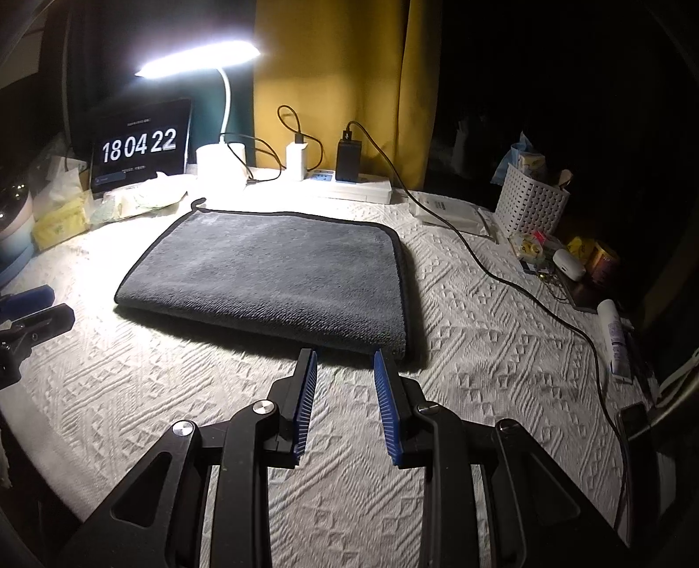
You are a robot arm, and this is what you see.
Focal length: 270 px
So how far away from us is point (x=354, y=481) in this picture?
~141 mm
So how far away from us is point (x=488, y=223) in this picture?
~414 mm
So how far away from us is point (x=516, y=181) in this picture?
~371 mm
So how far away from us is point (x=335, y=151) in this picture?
~454 mm
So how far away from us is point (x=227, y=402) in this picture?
~171 mm
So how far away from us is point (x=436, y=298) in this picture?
~279 mm
